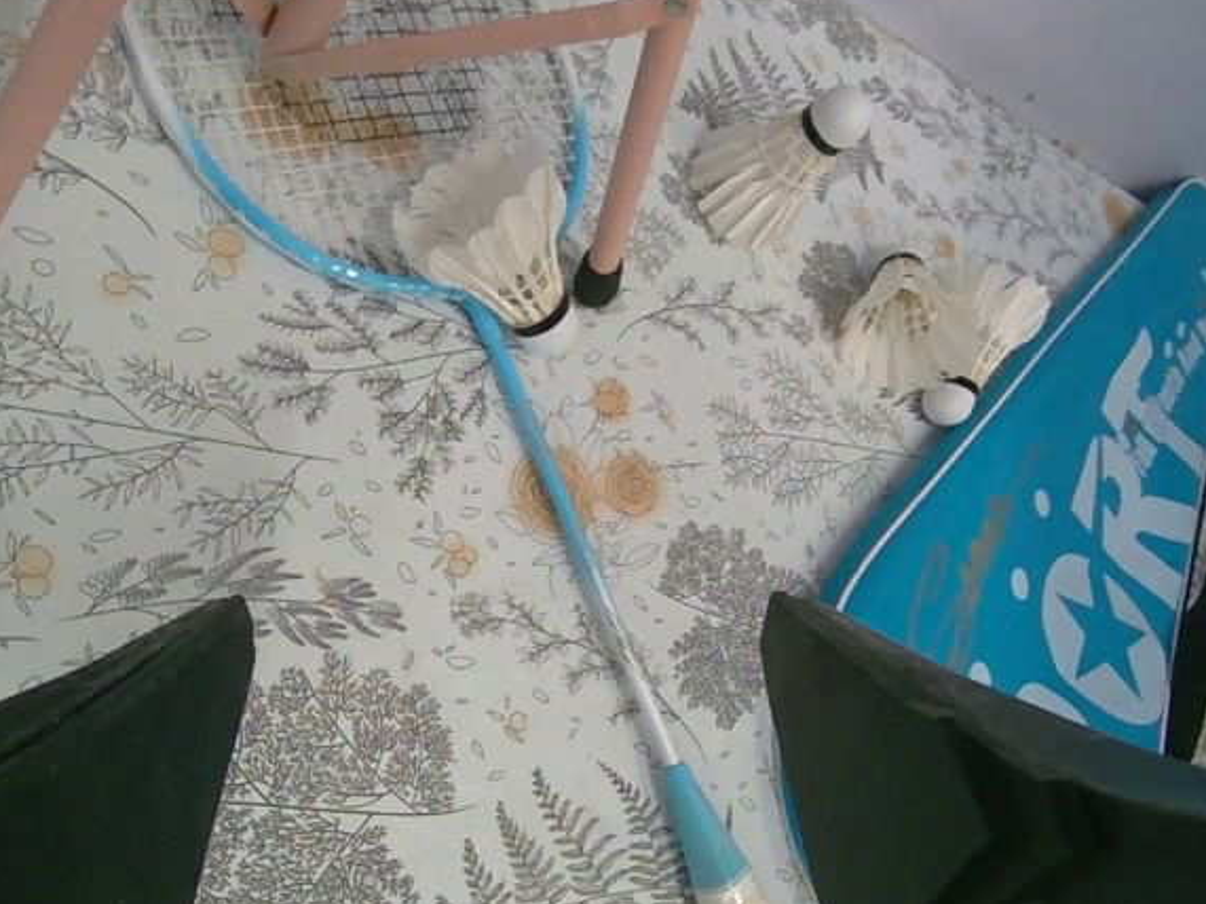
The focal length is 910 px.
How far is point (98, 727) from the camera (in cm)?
9.5
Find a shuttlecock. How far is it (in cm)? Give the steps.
Pixel: (761, 165)
Edge pixels: (743, 125), (817, 185)
Apparent size = √((817 − 743)² + (185 − 125)²) = 95 px
Real size ≈ 4.6 cm
Depth = focal length × real size / apparent size = 910 × 4.6 / 95 = 44.1 cm
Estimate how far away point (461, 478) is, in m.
0.354
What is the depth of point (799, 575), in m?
0.432
